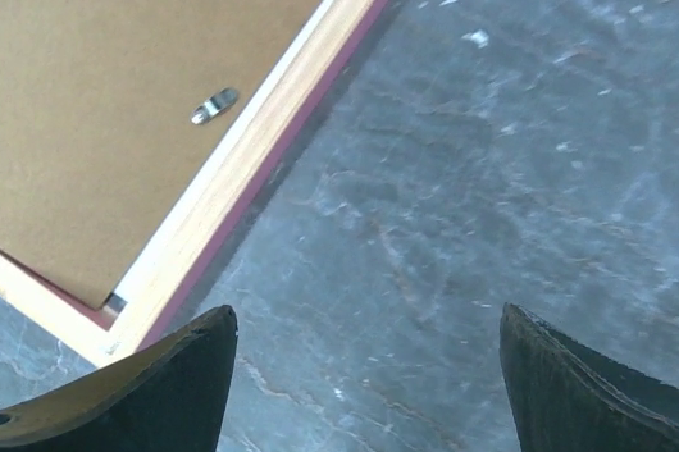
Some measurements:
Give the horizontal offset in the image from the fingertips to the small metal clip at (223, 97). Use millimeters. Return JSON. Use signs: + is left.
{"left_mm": 67}
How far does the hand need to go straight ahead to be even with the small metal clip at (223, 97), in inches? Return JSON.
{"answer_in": 5.3}
